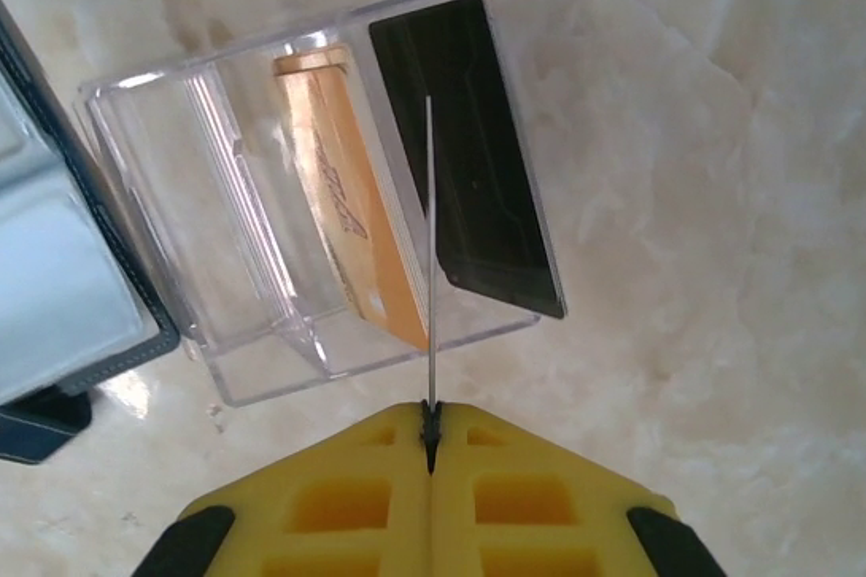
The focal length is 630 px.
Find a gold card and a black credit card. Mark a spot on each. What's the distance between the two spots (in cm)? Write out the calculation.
Gold card: pixel (336, 167), depth ≈ 17.9 cm
Black credit card: pixel (434, 51), depth ≈ 16.2 cm
Gap across the image ≈ 4.0 cm
Depth gap = 17.9 − 16.2 = 1.7 cm
Distance = √(gap across the image² + depth gap²) = √(4.0² + 1.7²) = 4.3 cm
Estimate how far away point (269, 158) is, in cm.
22.1
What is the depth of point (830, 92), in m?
0.270
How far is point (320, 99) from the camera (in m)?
0.171
